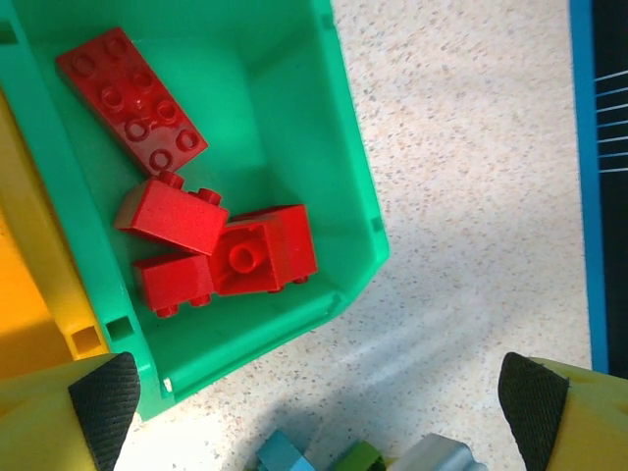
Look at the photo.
For the log: distance between the spot at (x=330, y=183) and the green bin at (x=293, y=69)? Report lengths in centimeters. Just the number. 5.6
For the log: distance between the spot at (x=363, y=209) and the spot at (x=450, y=207)? Report lengths in centimeters. Just the number. 17.3
For the log: distance between the spot at (x=200, y=456) and the spot at (x=103, y=115)? Report lengths in centimeters. Just the number. 18.9
For the log: distance between the spot at (x=92, y=309) and the spot at (x=467, y=118)? Report lengths in centimeters. Just the number. 31.5
Which one is more distant from the lens: the spot at (x=200, y=456) or the green bin at (x=293, y=69)? spot at (x=200, y=456)
Find the depth of the spot at (x=330, y=183). Report lengths in centimeters. Just the number. 18.6
